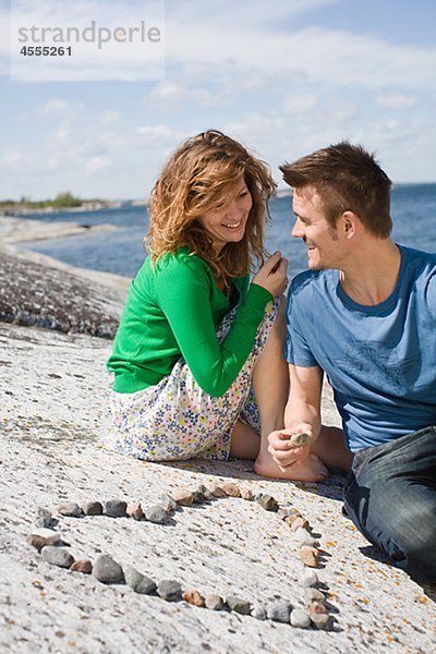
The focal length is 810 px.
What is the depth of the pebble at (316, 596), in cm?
284.4
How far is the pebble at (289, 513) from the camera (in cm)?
356.5
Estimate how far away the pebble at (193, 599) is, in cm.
267.6
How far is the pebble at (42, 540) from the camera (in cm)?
282.8
